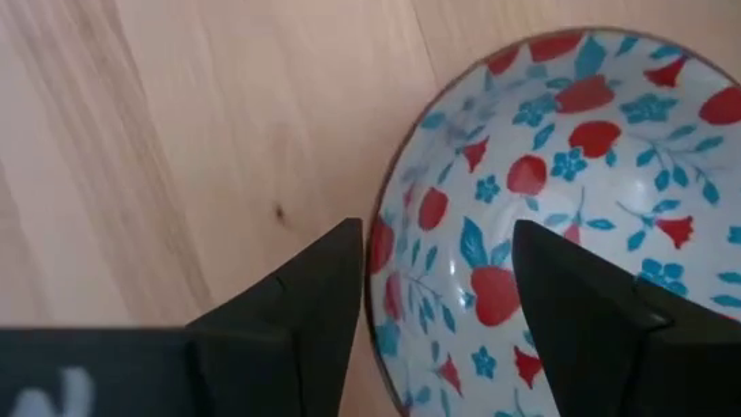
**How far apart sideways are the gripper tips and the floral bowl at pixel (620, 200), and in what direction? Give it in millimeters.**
My estimate is 65 millimeters to the right.

